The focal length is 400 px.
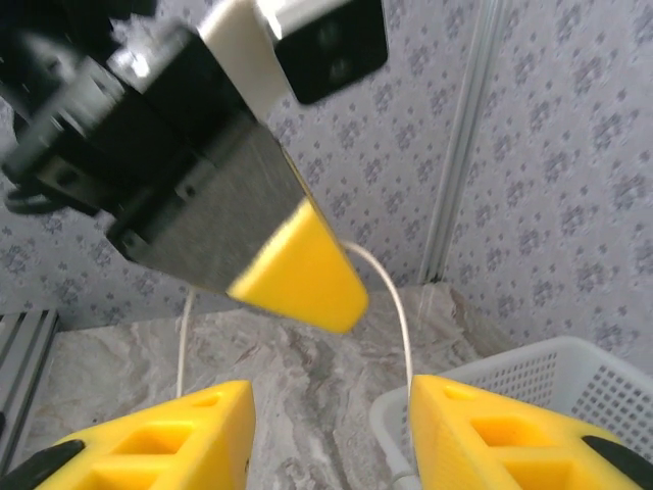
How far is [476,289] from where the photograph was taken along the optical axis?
0.79 meters

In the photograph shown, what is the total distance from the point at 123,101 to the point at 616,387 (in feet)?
1.97

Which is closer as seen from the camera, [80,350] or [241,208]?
[241,208]

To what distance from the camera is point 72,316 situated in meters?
0.66

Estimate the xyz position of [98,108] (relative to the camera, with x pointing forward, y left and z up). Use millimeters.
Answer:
(107, 62, 37)

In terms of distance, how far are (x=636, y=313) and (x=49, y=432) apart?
2.404 feet

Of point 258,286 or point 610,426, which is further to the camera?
point 610,426

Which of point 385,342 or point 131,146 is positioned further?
point 385,342

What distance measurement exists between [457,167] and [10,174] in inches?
30.37

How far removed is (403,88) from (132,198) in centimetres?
64.6

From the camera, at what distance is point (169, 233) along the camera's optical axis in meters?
0.12

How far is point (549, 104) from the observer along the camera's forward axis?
0.61 meters

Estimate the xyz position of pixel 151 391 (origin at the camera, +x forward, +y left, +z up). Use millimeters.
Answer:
(514, 229, -190)

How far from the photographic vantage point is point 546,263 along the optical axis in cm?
63.4

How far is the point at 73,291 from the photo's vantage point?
2.099 feet

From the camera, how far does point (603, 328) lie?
555 mm

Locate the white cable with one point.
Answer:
[396,298]

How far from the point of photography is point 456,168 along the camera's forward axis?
0.79 meters
